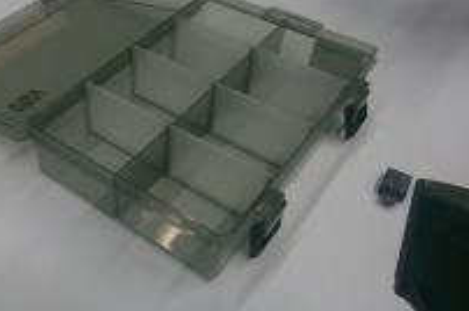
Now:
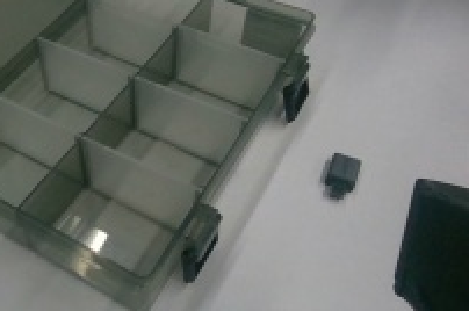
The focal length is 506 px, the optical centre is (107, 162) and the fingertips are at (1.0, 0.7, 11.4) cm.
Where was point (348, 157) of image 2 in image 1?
[401, 173]
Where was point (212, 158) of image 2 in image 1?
[276, 162]
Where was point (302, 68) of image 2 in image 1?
[363, 92]
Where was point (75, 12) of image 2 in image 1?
[164, 30]
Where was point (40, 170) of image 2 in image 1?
[125, 156]
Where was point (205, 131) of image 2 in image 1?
[272, 137]
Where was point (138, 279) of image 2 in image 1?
[217, 238]
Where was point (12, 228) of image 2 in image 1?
[104, 196]
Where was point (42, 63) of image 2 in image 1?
[133, 69]
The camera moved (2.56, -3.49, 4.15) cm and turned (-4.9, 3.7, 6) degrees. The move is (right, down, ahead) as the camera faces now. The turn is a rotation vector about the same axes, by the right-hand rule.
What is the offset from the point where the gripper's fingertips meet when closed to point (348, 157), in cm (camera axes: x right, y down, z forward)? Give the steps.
Same point in image 1: (401, 173)
Lens distortion: small
Without the rotation = (401, 173) rotated by (4.9, -3.7, -6) degrees = (357, 102)
Disparity in y = 102 - 157 = -55 px
Pixels from centre = 102 - 162 = -60 px
Depth = (focal length * move down - pixels from centre * move ahead) / disparity = (506 * (-3.49) - (-60) * 4.15) / (-55) = (-1765.94 - (-249)) / (-55) = -1516.94 / (-55) = 27.6 cm
Right of the camera ~ 13.3 cm
Down from the camera ~ -0.3 cm
From the fingertips = (right, down, depth) - fingertips = (13.3, -0.3, 27.6) - (1.0, 0.7, 11.4) = (12.3, -1.0, 16.2) cm
Between the fingers? no
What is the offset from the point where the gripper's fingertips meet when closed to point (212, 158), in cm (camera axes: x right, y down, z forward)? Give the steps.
Same point in image 1: (276, 162)
Lens distortion: small
Without the rotation = (276, 162) rotated by (4.9, -3.7, -6) degrees = (238, 103)
Disparity in y = 103 - 158 = -55 px
Pixels from centre = 103 - 162 = -59 px
Depth = (focal length * move down - pixels from centre * move ahead) / disparity = (506 * (-3.49) - (-59) * 4.15) / (-55) = (-1765.94 - (-244.85)) / (-55) = -1521.09 / (-55) = 27.7 cm
Right of the camera = (x - centre x) * depth / focal length = (212 - 107) * 27.7 / 506 = 5.7 cm
Down from the camera = (y - centre y) * depth / focal length = (158 - 162) * 27.7 / 506 = -0.2 cm
From the fingertips = (right, down, depth) - fingertips = (5.7, -0.2, 27.7) - (1.0, 0.7, 11.4) = (4.7, -0.9, 16.3) cm
Between the fingers? no
